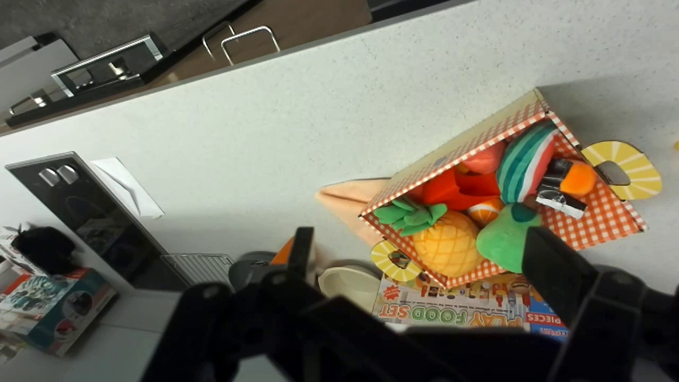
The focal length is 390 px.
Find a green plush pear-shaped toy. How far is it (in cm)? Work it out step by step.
Location: (502, 235)
Opposite edges: (496, 263), (519, 204)
Apparent span = sqrt((519 - 496)**2 + (263 - 204)**2) = 63 px
True span ~ 7.9 cm
Distance from the camera = focal length * true span / apparent span = 390 * 7.9 / 63 = 48.9 cm
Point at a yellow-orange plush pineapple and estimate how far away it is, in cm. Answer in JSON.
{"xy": [448, 244], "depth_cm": 49.8}
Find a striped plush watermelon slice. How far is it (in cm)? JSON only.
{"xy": [522, 161], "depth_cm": 43.9}
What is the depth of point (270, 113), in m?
0.59
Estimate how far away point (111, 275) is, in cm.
123.9
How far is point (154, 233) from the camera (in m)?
0.97
